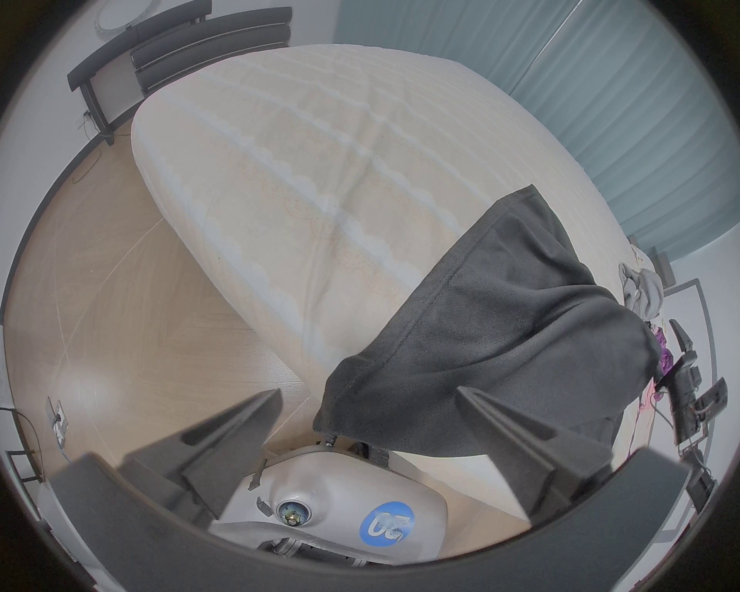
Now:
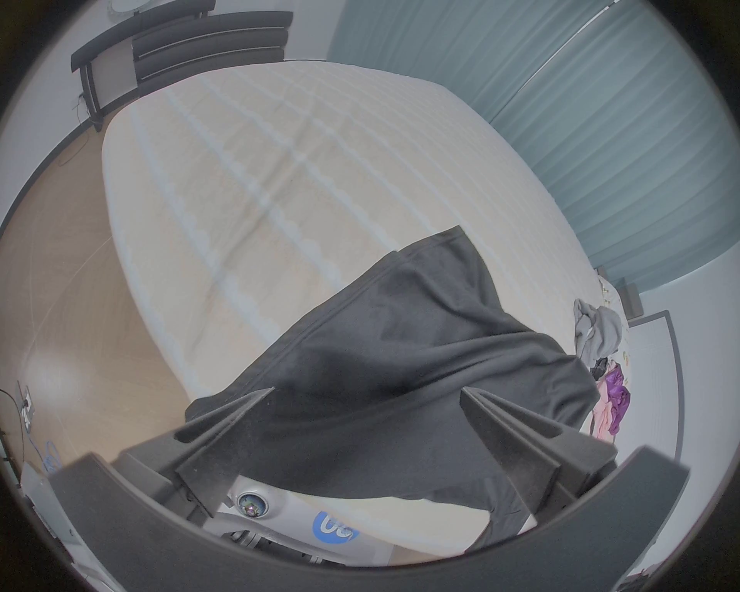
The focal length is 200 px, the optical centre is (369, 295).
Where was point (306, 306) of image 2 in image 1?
[436, 249]
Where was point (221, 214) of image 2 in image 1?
[320, 162]
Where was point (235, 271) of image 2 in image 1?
[355, 214]
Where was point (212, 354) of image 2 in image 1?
[344, 306]
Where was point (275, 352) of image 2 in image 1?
[421, 296]
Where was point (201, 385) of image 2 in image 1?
[328, 347]
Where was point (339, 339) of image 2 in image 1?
[475, 280]
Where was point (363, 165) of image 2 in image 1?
[437, 129]
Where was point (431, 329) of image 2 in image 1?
[538, 273]
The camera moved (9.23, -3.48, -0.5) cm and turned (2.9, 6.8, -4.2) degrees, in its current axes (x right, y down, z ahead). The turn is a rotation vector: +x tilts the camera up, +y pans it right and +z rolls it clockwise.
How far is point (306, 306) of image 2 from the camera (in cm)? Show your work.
Match in image 1: (436, 249)
Lens distortion: small
Without the rotation = (436, 249) rotated by (-2.9, -6.8, 4.2) degrees = (413, 265)
Disparity in x = 413 - 306 = 107 px
Pixels from centre = 413 - 369 = 44 px
Depth = (focal length * move right - pixels from centre * move ahead) / disparity = (200 * 9.23 - 44 * (-0.5)) / 107 = (1846 - (-22)) / 107 = 1868 / 107 = 17.5 cm
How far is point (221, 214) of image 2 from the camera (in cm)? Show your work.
Match in image 1: (320, 162)
Lens distortion: too large to triangulate
Depth: about 15.9 cm
